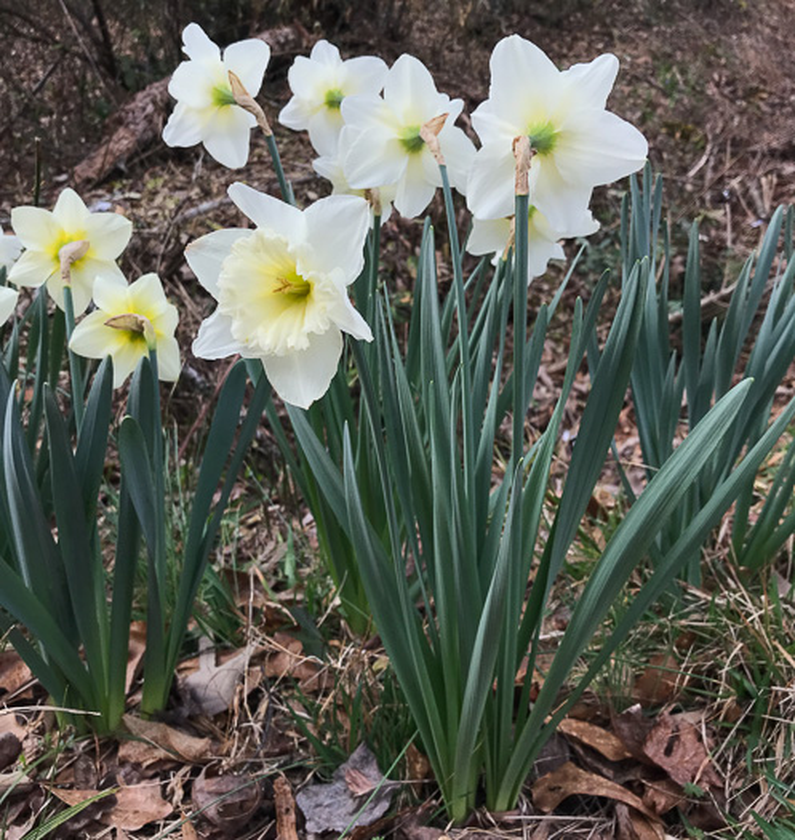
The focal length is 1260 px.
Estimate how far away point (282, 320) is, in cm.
62.6
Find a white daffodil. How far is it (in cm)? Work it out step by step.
Position in the image: (283, 288)
Edges: (277, 392), (291, 207)
Size in the image = √((291 - 277)² + (392 - 207)²) = 186 px
True size ≈ 9.2 cm
Depth = focal length · true size / size in the image = 1260 · 9.2 / 186 = 62.3 cm
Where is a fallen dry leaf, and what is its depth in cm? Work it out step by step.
Position in the image: (583, 788)
Edges: (535, 784), (656, 816)
Size in the image = √((656 - 535)² + (816 - 784)²) = 125 px
True size ≈ 7.6 cm
Depth = focal length · true size / size in the image = 1260 · 7.6 / 125 = 76.6 cm
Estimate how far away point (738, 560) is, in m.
0.920
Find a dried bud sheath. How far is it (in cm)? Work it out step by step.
Position in the image: (248, 104)
Edges: (229, 71), (271, 135)
Size in the image = √((271 - 229)² + (135 - 71)²) = 77 px
True size ≈ 4.3 cm
Depth = focal length · true size / size in the image = 1260 · 4.3 / 77 = 70.4 cm
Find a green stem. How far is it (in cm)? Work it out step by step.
Position in the image: (520, 327)
Edges: (514, 468), (523, 196)
Size in the image = √((523 - 514)² + (468 - 196)²) = 272 px
True size ≈ 13.8 cm
Depth = focal length · true size / size in the image = 1260 · 13.8 / 272 = 63.9 cm
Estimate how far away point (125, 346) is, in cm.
79.8
